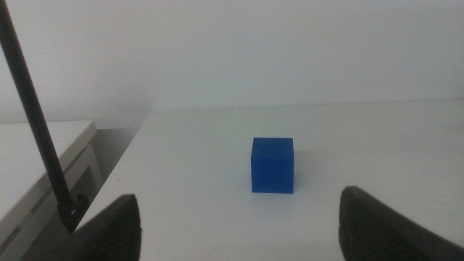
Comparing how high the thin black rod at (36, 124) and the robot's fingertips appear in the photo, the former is higher.
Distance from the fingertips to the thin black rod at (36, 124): 39 cm.
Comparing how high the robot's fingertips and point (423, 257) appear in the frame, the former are higher.
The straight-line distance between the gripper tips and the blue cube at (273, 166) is 27 cm.
